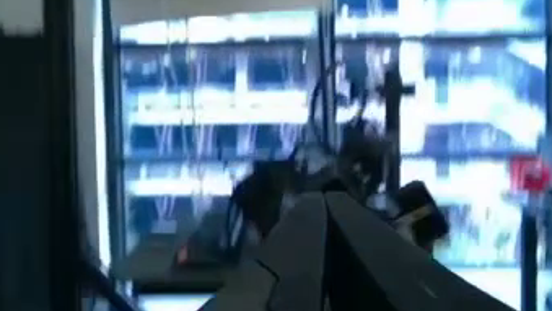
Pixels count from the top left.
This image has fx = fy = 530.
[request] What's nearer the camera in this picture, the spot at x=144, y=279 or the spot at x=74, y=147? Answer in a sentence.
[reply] Comparing how far the spot at x=144, y=279 and the spot at x=74, y=147 are from the camera, the nearer is the spot at x=74, y=147.
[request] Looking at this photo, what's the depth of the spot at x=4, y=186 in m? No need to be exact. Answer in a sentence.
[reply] The camera sees the spot at x=4, y=186 at a depth of 3.0 m.
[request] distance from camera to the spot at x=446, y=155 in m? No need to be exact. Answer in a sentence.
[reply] The estimated depth of the spot at x=446, y=155 from the camera is 3.5 m.
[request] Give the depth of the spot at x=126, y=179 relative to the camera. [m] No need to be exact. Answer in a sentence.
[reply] The range from the camera to the spot at x=126, y=179 is 3.8 m.
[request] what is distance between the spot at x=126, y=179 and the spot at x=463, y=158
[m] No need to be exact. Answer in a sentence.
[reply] From the spot at x=126, y=179 to the spot at x=463, y=158 it is 2.3 m.
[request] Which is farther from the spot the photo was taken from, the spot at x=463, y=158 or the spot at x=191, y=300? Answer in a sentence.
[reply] Of the spot at x=463, y=158 and the spot at x=191, y=300, the camera is farther from the spot at x=463, y=158.
